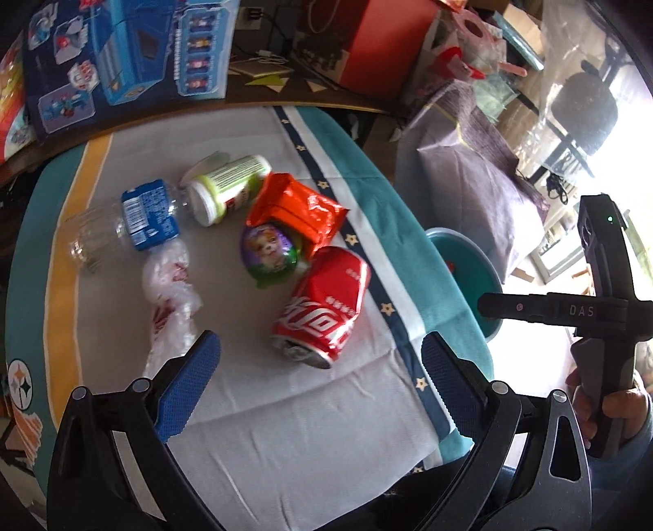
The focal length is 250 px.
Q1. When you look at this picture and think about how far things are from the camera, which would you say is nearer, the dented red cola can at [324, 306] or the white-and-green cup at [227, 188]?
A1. the dented red cola can

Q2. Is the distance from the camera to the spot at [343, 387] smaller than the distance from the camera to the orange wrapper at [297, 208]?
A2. yep

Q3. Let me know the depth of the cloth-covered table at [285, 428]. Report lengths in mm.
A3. around 175mm

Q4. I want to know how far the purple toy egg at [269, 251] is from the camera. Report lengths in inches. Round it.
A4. around 9in

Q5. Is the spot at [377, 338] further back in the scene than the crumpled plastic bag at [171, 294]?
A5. yep

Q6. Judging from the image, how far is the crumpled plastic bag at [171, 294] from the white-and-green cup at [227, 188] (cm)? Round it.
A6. around 11cm

